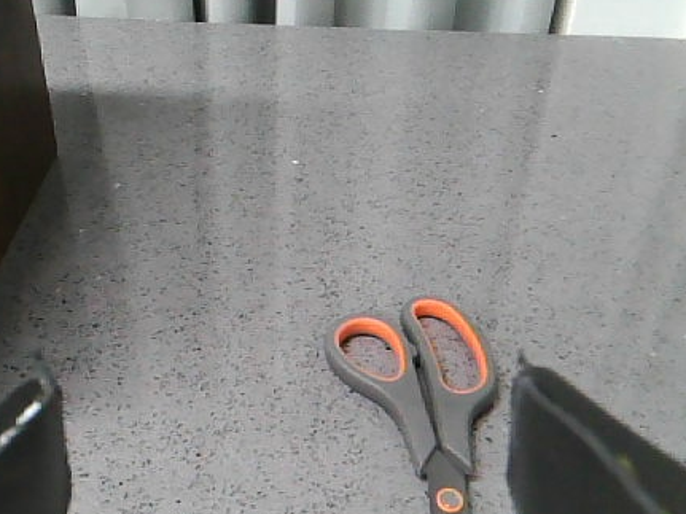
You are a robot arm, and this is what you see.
Prompt: Let me know the depth of the surface at (x=233, y=513). (in millimeters)
Response: The surface at (x=233, y=513) has a depth from the camera of 311 millimeters.

Prompt: Tell me the distance between the surface at (x=575, y=350) and the surface at (x=304, y=393). (in millimeters)
Response: A straight line from the surface at (x=575, y=350) to the surface at (x=304, y=393) would be 138 millimeters long.

Prompt: Work out whether the surface at (x=304, y=393) or the surface at (x=491, y=250) is the more distant one.
Response: Seen from the camera, of the surface at (x=304, y=393) and the surface at (x=491, y=250) the further one is the surface at (x=491, y=250).

Prompt: Estimate the true distance between the surface at (x=661, y=186) and the surface at (x=491, y=250). (in millimeters)
Response: As the crow flies, the surface at (x=661, y=186) to the surface at (x=491, y=250) is 145 millimeters.

Prompt: Depth reading at the surface at (x=624, y=462)? (in millimeters)
Response: Seen from the camera, the surface at (x=624, y=462) lies at a depth of 89 millimeters.

